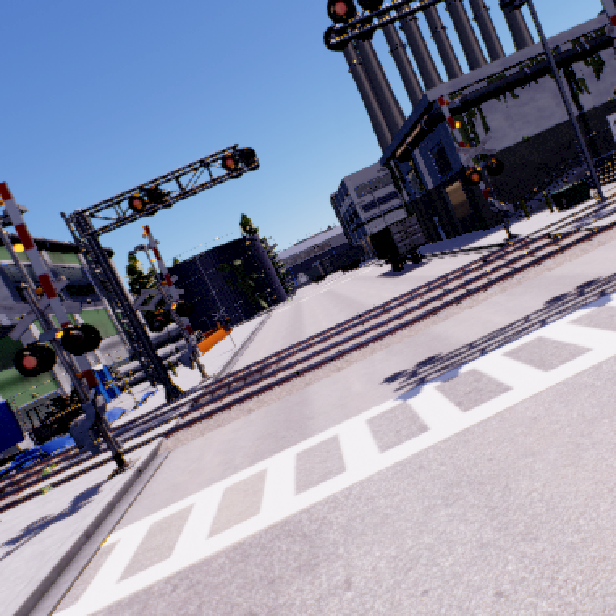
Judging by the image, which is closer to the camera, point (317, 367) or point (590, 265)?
point (590, 265)

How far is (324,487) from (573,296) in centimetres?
715

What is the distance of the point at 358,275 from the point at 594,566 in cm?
6116

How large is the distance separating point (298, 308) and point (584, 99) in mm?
31677

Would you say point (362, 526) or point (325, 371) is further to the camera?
point (325, 371)

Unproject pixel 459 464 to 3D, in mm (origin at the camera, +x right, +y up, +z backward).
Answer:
(1877, -1920, -6068)

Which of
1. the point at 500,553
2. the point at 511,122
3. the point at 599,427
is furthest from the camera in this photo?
the point at 511,122

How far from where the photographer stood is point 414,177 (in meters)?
51.7

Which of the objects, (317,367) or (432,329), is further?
(317,367)

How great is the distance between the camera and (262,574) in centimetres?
586

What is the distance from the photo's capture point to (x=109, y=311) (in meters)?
55.8

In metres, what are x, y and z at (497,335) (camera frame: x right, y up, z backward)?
(4.09, -0.60, -10.66)

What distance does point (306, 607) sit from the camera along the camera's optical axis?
4879 mm

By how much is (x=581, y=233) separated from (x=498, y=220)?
2069 cm

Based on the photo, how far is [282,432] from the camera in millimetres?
11210

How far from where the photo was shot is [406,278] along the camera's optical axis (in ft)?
105

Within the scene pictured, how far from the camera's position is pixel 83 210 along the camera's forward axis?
22702 mm

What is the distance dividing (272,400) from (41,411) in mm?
27813

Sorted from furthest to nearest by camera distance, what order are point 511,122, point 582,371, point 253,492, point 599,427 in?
point 511,122 > point 253,492 > point 582,371 > point 599,427

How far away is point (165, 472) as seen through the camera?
41.2 feet

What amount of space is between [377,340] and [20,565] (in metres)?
9.94

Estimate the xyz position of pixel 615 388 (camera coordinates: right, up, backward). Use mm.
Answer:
(3837, -1009, -5997)

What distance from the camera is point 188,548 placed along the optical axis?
7.58 metres
